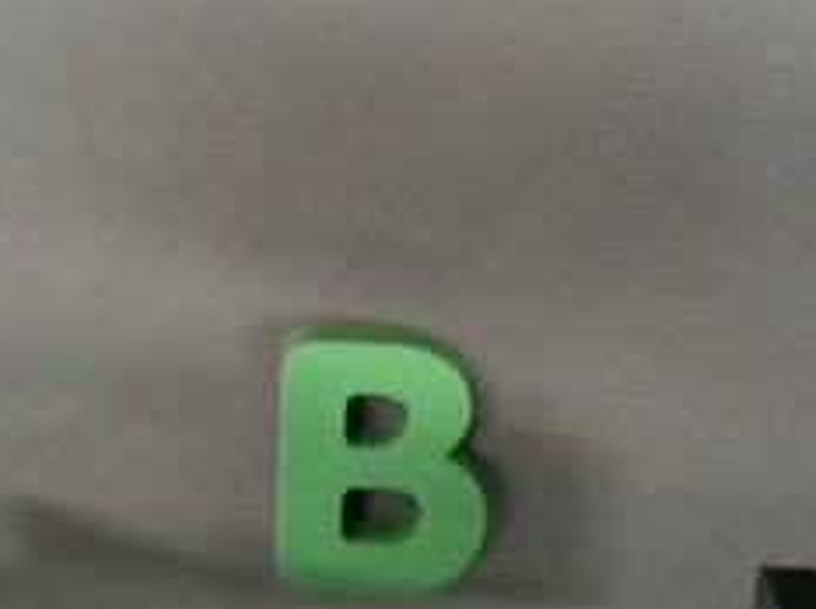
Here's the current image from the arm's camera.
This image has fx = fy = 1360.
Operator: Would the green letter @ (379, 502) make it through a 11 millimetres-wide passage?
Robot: no
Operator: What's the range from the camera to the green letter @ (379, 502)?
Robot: about 17 centimetres
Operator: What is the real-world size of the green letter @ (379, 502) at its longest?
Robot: about 3 centimetres
